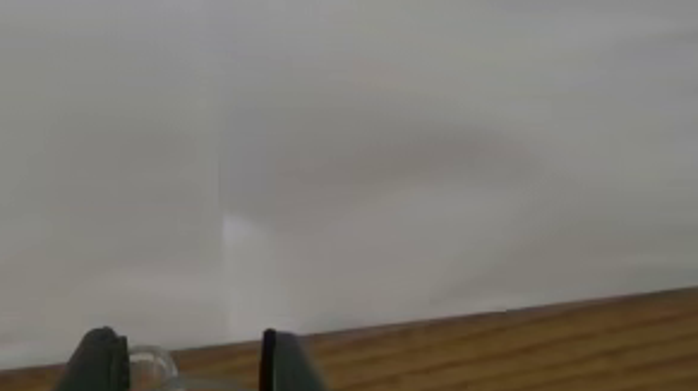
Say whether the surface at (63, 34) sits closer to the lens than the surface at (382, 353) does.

Yes

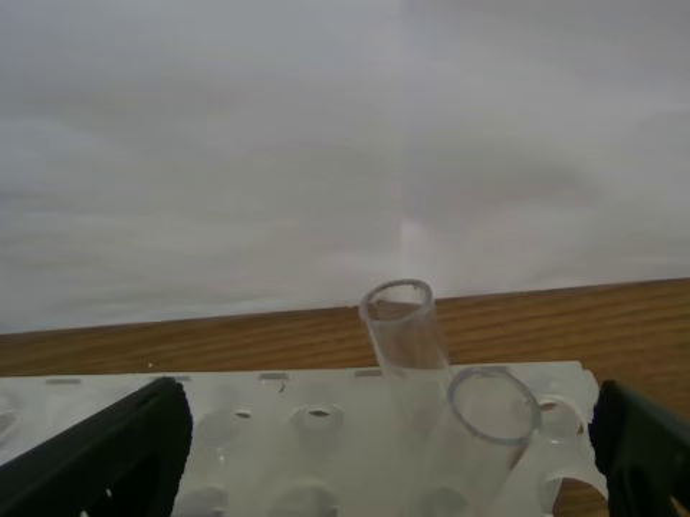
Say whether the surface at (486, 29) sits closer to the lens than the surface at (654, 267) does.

Yes

